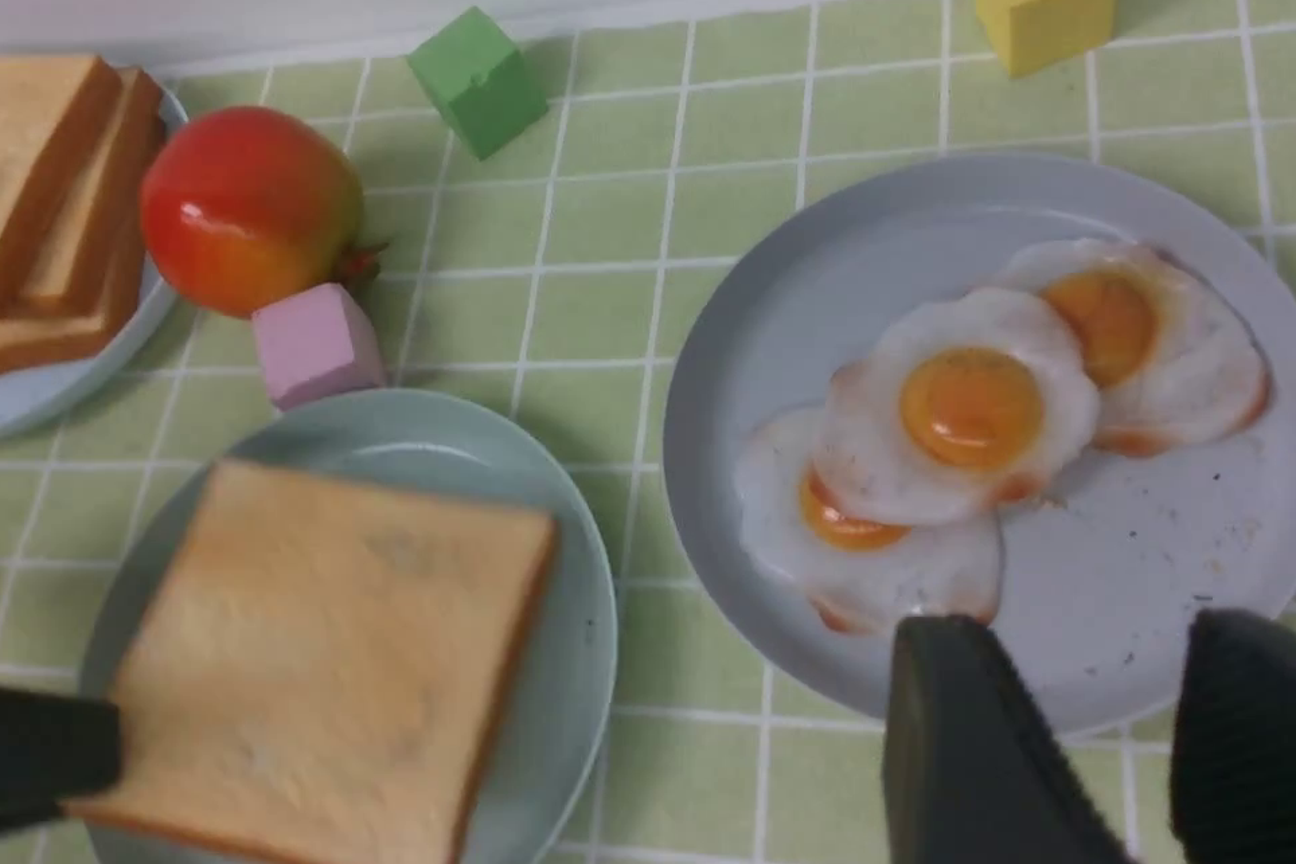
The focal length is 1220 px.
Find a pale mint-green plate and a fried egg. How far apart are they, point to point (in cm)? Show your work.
Pale mint-green plate: at (414, 440), depth ~ 42.8 cm
Fried egg: at (1167, 346), depth ~ 36.0 cm
Gap across the image ~ 23.3 cm
Depth gap = 42.8 - 36.0 = 6.8 cm
Distance = sqrt(gap across the image**2 + depth gap**2) = sqrt(23.3**2 + 6.8**2) = 24.3 cm
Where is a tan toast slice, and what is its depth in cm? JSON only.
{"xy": [313, 677], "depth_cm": 35.1}
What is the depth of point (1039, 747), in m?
0.087
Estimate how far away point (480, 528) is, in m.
0.352
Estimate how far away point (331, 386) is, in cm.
42.3
